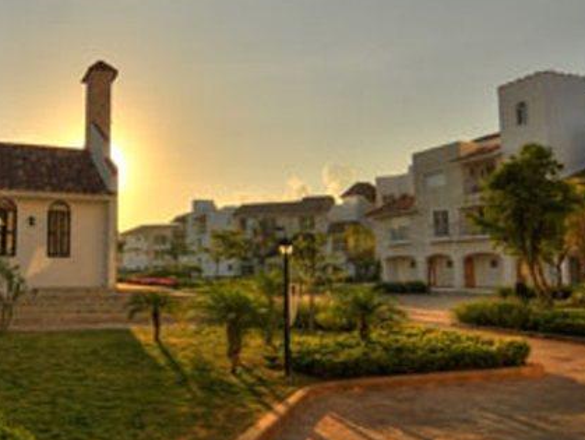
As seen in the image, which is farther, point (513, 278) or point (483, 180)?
point (513, 278)

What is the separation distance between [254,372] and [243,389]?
1.32 m

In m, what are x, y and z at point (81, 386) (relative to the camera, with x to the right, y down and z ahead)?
(-3.21, 2.52, 8.14)

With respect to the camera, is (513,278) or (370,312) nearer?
(370,312)

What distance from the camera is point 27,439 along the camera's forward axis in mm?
4185

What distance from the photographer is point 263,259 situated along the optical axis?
59.8 m

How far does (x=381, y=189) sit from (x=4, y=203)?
42.1 metres

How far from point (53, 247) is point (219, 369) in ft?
42.5

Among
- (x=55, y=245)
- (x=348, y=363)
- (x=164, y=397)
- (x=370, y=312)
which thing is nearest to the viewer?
(x=164, y=397)

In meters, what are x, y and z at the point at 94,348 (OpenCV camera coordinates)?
(-4.32, 2.78, 11.64)

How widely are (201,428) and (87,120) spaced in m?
19.7

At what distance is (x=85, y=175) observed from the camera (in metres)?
21.6

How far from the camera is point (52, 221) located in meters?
20.2

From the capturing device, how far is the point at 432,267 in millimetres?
44951

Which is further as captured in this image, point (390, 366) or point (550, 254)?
point (550, 254)

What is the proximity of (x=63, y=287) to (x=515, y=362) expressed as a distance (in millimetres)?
15606

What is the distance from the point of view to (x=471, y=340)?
468 inches

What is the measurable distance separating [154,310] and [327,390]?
16.7ft

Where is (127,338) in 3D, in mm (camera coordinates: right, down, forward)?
(-4057, 2896, 13189)

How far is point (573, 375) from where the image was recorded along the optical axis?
1108 cm

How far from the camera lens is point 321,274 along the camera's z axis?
16.2 meters

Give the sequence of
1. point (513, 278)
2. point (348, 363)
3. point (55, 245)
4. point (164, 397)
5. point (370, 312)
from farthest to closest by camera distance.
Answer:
point (513, 278), point (55, 245), point (370, 312), point (348, 363), point (164, 397)

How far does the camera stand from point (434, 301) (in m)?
32.4
